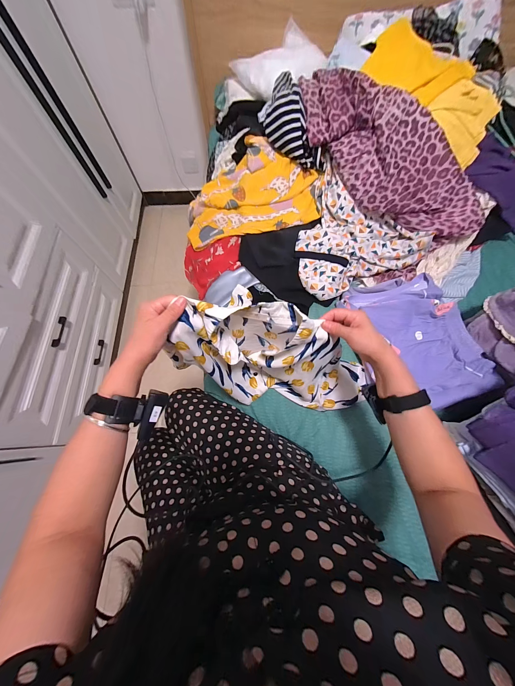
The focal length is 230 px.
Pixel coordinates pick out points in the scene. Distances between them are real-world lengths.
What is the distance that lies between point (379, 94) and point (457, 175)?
27.6 cm

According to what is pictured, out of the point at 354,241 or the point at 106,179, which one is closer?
the point at 354,241

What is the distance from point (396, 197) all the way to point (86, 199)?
47.26 inches

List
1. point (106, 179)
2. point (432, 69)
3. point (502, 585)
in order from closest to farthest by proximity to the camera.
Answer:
point (502, 585) < point (432, 69) < point (106, 179)

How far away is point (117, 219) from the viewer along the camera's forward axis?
1216mm

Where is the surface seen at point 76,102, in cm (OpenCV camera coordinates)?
(-72.2, -96.2, 93.1)

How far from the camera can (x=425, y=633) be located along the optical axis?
15.1cm

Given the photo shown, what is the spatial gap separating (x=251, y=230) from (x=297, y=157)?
23.3 cm

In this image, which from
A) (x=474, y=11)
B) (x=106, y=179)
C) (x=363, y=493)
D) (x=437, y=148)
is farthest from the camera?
(x=106, y=179)

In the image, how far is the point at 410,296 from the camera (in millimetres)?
573

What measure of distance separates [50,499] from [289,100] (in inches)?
37.52

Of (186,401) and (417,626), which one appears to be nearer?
(417,626)

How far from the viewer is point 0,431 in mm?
622

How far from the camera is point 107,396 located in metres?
0.302

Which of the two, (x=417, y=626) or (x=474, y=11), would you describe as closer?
(x=417, y=626)

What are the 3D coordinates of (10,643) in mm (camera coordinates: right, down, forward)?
(-194, 235, 183)

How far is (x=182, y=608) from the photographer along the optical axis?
0.182 m

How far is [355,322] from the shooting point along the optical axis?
38.8 centimetres

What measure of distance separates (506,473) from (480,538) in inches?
9.12

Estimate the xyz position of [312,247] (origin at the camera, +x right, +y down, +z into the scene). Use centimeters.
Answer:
(15.5, -26.7, 65.3)

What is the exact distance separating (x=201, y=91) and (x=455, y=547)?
5.149 ft

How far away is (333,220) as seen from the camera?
0.670 m

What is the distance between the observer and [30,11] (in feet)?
2.471
